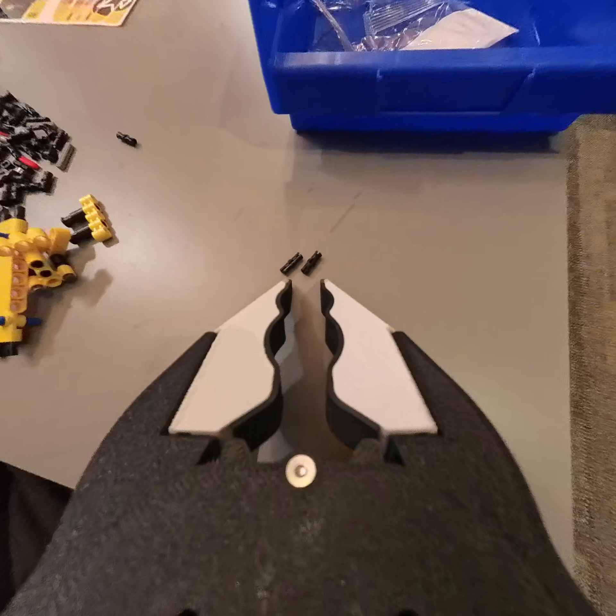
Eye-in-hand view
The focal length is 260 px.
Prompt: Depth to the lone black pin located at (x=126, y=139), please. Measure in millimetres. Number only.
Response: 197

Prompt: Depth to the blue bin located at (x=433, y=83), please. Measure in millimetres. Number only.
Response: 140

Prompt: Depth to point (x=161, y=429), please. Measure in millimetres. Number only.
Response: 64

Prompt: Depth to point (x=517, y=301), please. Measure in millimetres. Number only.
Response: 145

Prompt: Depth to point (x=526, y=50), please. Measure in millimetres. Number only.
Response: 132

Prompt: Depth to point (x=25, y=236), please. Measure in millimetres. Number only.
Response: 145

